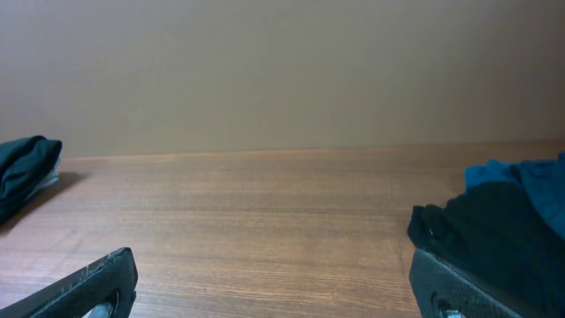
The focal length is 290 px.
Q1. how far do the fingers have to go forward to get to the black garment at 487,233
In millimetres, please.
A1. The black garment at 487,233 is 181 mm ahead.

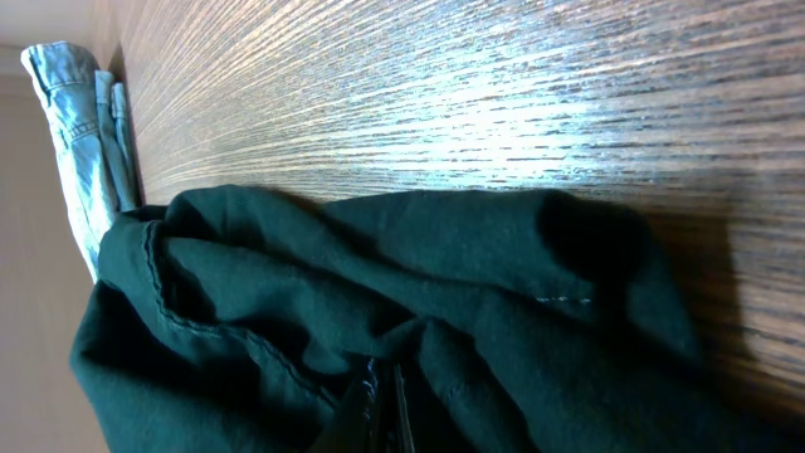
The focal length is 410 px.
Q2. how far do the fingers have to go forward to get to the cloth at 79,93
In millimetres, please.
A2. The cloth at 79,93 is 323 mm ahead.

